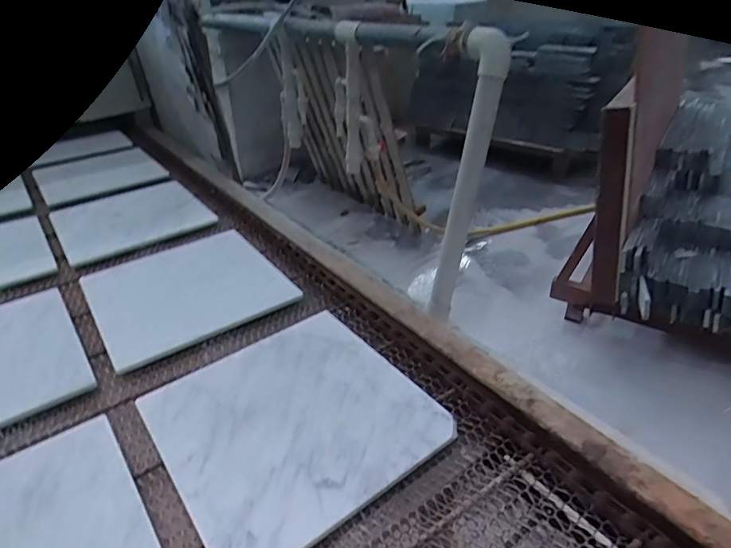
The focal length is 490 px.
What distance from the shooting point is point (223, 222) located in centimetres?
106.5

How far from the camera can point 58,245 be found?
39.62 inches

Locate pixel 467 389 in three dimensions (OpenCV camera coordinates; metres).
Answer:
(0.134, 0.153, 0.643)

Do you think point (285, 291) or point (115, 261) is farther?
point (115, 261)

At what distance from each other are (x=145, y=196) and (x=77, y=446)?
742 millimetres

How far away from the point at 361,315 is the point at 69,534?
0.458 metres

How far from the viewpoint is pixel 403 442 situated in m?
0.567

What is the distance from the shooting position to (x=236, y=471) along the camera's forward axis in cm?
54.3

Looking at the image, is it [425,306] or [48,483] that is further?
[425,306]

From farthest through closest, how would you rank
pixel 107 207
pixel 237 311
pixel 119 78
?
pixel 119 78
pixel 107 207
pixel 237 311

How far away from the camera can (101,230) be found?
3.417ft

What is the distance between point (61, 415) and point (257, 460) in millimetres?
282

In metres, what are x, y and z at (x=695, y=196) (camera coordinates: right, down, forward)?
(1.274, -0.300, 1.879)

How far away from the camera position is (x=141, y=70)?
1622 millimetres

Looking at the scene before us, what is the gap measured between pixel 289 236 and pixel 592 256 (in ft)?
3.949

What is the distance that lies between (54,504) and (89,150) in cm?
129.7

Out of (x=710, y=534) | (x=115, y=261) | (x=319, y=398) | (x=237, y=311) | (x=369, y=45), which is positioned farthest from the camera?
(x=369, y=45)

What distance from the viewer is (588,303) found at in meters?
1.807

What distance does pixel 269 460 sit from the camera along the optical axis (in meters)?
0.554

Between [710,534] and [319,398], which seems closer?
[710,534]

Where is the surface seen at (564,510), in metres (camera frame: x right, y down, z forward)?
(0.208, 0.248, 0.511)

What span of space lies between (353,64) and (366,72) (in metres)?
0.079

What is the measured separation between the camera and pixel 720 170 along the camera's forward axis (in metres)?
1.992
